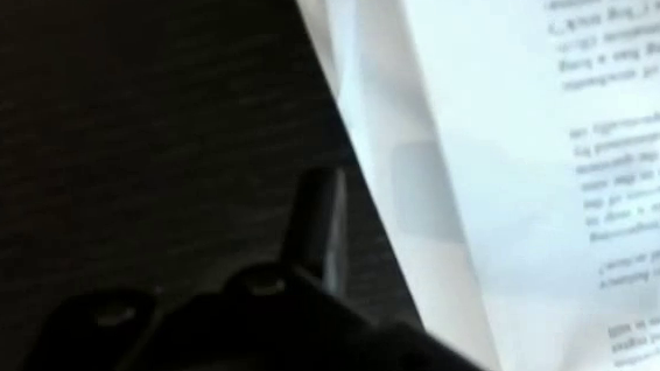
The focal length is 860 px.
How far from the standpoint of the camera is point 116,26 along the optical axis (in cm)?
17.2

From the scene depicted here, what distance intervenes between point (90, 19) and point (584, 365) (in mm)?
127

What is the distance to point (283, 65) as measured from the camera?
0.172 metres

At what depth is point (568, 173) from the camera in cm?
17.0

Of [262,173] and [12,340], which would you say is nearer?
[262,173]

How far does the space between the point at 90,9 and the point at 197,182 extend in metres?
0.041

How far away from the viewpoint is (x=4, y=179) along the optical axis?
191mm

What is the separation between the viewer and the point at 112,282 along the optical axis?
0.200 meters

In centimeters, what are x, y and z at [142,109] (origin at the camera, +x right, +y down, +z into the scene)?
(-3.8, -1.6, 18.0)

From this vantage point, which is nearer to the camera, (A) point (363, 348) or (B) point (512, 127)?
(A) point (363, 348)

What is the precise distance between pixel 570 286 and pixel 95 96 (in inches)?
4.20

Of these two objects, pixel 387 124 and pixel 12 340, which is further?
pixel 12 340

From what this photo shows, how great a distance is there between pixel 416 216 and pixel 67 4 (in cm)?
8.2

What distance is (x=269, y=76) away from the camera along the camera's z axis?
0.173 metres

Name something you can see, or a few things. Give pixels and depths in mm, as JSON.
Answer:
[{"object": "printed sheet", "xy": [602, 96], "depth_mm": 161}]

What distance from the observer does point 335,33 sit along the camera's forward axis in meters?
0.165

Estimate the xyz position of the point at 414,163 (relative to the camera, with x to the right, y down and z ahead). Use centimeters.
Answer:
(1.8, -0.5, 17.6)

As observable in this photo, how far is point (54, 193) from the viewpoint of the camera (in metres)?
0.191
